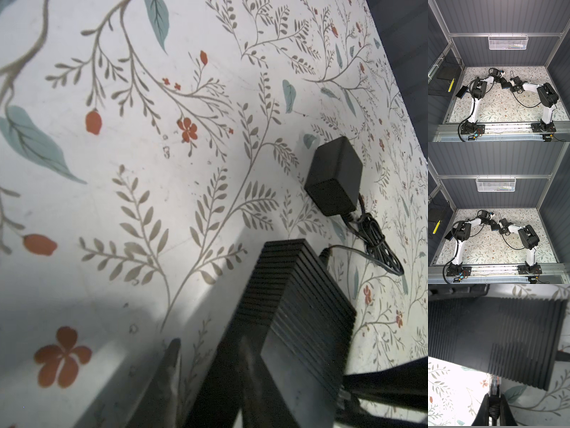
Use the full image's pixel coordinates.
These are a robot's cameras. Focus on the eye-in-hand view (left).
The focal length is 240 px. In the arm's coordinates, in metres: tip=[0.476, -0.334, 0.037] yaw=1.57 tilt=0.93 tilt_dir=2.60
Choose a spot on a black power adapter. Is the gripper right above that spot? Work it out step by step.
Black power adapter: pixel (332, 174)
Going straight down, the gripper lands at: (186, 345)
Gap right in the image ~ 0.107 m
Gap up in the image ~ 0.097 m
Image right, in the arm's axes = (cos(yaw), sin(yaw)) = (cos(1.57), sin(1.57)) = (0.001, 1.000)
Image up, in the arm's axes = (-sin(yaw), cos(yaw)) = (-1.000, 0.001)
Move = gap right * image right + gap up * image up = 0.107 * (0.001, 1.000) + 0.097 * (-1.000, 0.001) = (-0.097, 0.107) m
New position = tip + move = (0.476, -0.334) + (-0.097, 0.107) = (0.379, -0.227) m
Distance to move = sqrt((-0.097)**2 + 0.107**2) = 0.144 m
Lined up (within 0.02 m)? 0.144 >= 0.02, so no
